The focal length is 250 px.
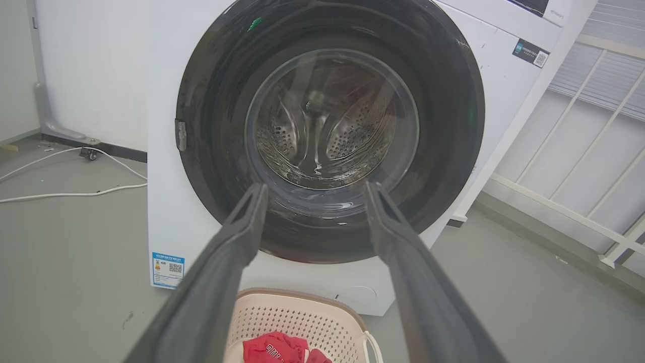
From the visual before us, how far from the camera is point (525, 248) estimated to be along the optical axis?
1.356 m

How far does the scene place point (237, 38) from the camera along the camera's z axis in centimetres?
32.9

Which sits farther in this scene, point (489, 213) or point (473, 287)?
point (489, 213)

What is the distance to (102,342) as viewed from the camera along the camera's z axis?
47.3 cm

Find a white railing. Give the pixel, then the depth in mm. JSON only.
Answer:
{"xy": [568, 213], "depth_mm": 1493}

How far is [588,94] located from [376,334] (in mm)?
1792

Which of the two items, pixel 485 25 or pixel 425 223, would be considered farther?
pixel 425 223

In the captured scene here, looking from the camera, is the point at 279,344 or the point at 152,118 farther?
the point at 279,344

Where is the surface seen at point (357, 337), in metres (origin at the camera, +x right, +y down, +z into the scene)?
(0.077, 0.338, 0.510)

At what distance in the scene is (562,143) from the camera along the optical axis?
1474 mm

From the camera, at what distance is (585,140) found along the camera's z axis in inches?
54.57

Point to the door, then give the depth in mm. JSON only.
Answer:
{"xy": [211, 100], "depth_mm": 368}

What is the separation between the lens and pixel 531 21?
0.365 metres

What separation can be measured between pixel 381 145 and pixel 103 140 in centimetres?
112.7

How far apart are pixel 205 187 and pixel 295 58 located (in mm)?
258

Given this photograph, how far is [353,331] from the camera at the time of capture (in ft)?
1.705

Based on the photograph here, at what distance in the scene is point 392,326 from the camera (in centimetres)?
69.9

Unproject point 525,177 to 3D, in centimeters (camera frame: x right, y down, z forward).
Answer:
(140.4, 2.0, 165.2)

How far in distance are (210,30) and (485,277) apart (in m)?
1.248
